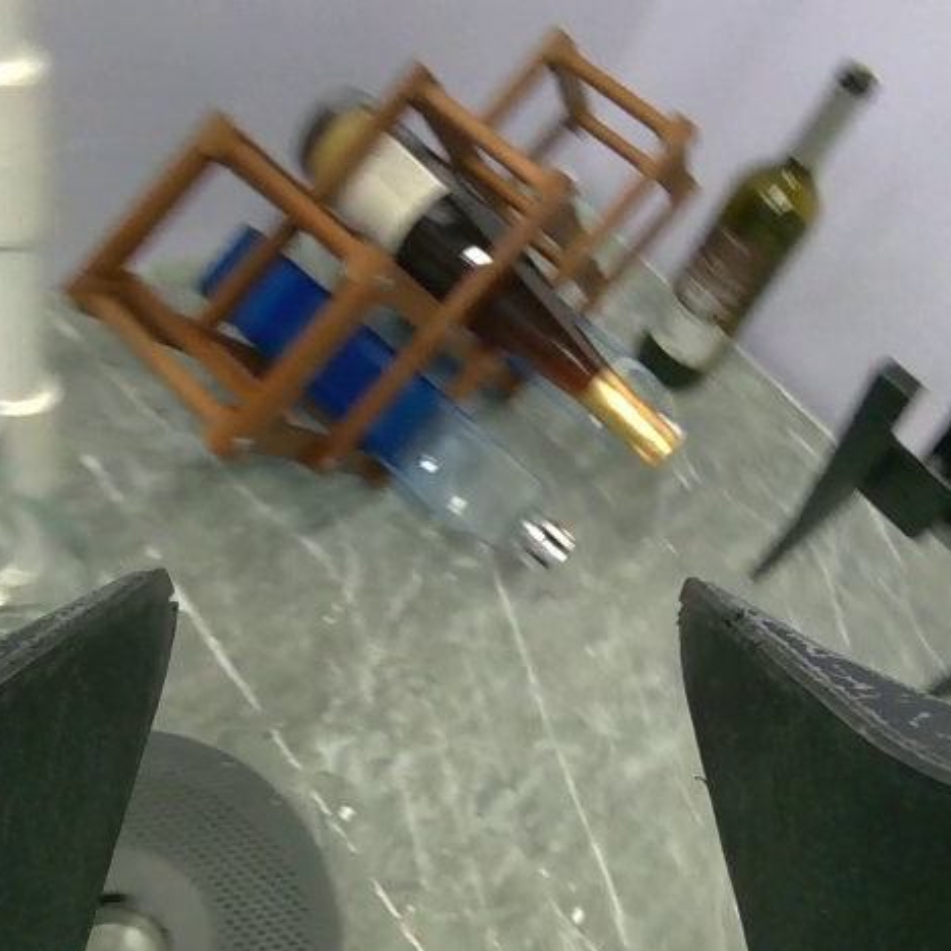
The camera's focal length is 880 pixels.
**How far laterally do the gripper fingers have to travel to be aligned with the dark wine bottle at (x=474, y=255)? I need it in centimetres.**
1.2 centimetres to the right

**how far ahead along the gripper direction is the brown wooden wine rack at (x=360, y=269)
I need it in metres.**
0.263 metres

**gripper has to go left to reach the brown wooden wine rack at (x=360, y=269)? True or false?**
true

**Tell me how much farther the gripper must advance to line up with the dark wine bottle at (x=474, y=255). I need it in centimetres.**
38.0 centimetres

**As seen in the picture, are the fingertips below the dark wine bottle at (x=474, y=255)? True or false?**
true

